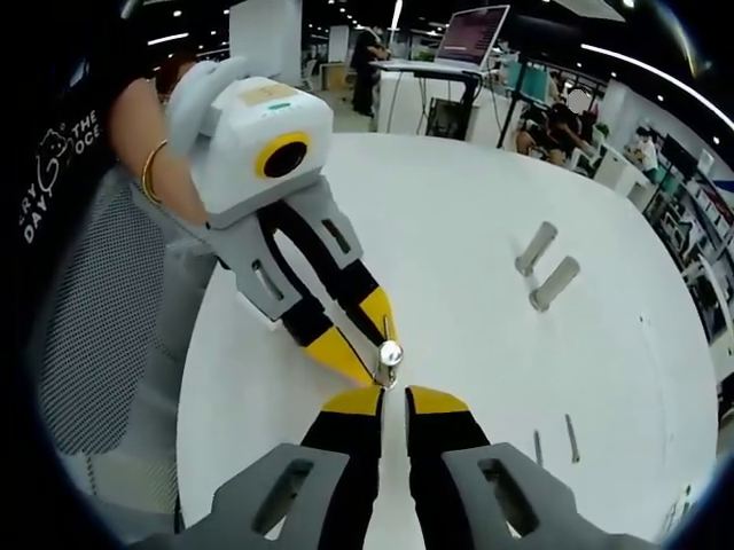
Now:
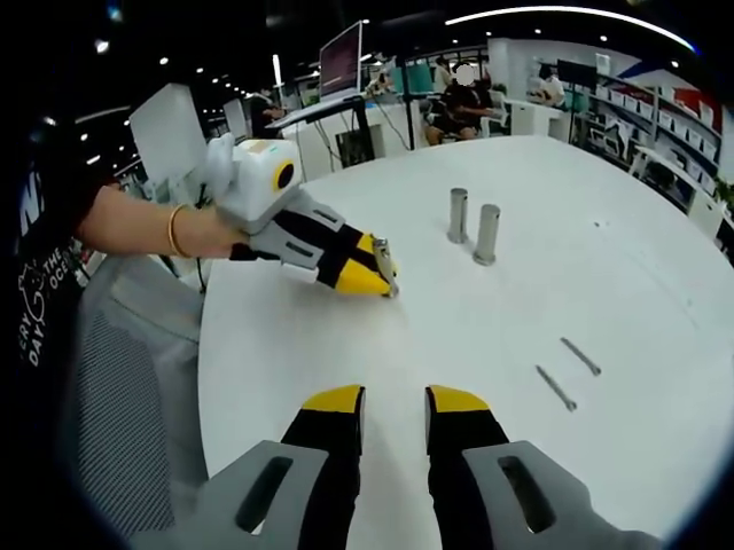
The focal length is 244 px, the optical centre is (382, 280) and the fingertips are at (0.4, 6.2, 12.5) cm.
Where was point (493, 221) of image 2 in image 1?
[568, 277]
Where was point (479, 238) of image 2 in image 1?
[546, 283]
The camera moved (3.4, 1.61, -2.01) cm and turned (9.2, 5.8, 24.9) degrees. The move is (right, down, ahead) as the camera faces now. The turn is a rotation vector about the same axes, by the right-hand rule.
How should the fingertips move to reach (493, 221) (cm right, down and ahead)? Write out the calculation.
In image 1: (568, 277)
Lens distortion: too large to triangulate
Depth: about 21.4 cm
Right of the camera: about 10.8 cm
Down from the camera: about -5.7 cm
From the fingertips = (right, down, depth) - fingertips = (10.8, -5.7, 21.4) - (0.4, 6.2, 12.5) = (10.4, -11.9, 8.9) cm
Between the fingers? no
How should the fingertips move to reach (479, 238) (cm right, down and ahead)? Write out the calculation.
In image 1: (546, 283)
Lens distortion: too large to triangulate
Depth: about 23.8 cm
Right of the camera: about 10.1 cm
Down from the camera: about -4.4 cm
From the fingertips = (right, down, depth) - fingertips = (10.1, -4.4, 23.8) - (0.4, 6.2, 12.5) = (9.7, -10.6, 11.3) cm
Between the fingers? no
